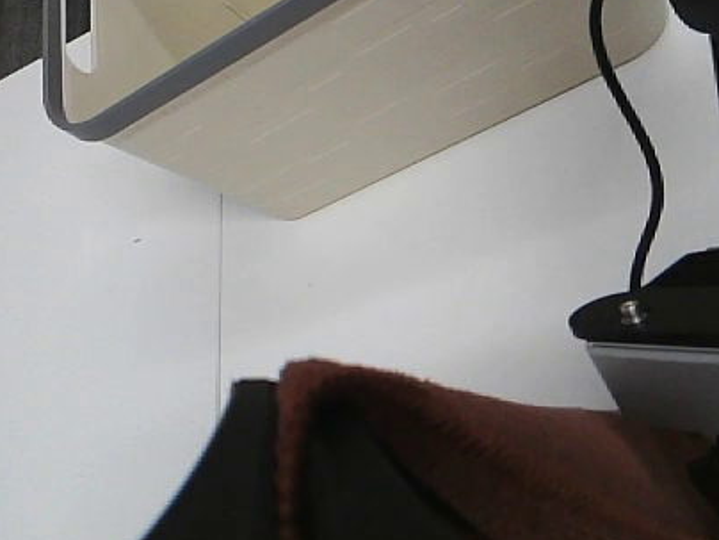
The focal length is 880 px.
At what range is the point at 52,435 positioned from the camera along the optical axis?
750 millimetres

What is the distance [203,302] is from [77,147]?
0.901 ft

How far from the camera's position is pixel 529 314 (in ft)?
1.803

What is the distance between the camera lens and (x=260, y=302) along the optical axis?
66.9 cm

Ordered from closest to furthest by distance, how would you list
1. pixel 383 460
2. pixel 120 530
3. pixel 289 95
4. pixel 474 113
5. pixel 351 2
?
pixel 383 460 → pixel 351 2 → pixel 289 95 → pixel 474 113 → pixel 120 530

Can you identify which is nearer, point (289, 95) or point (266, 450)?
point (266, 450)

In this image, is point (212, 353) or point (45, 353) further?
point (45, 353)

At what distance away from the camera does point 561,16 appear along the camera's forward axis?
1.672 feet

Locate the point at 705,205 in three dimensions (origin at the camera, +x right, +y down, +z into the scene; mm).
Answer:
(192, -37, 514)

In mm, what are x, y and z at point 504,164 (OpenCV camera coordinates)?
(96, -70, 591)

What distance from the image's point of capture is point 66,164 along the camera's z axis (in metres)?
0.866

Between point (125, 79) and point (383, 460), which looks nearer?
point (383, 460)

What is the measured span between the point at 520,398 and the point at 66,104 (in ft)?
1.105

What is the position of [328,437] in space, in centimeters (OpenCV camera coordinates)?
(-0.4, 1.9, 10.0)

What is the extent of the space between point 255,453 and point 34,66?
964 mm

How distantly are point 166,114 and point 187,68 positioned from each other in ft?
0.148

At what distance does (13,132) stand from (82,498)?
0.439 m

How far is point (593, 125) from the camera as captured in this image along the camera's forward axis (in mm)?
565

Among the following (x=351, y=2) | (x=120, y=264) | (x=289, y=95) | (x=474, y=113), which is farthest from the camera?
(x=120, y=264)

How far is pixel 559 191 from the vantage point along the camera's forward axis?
0.564 meters

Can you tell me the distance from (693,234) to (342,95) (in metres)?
0.214

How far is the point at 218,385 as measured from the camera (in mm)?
667

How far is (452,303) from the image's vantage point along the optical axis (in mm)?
580
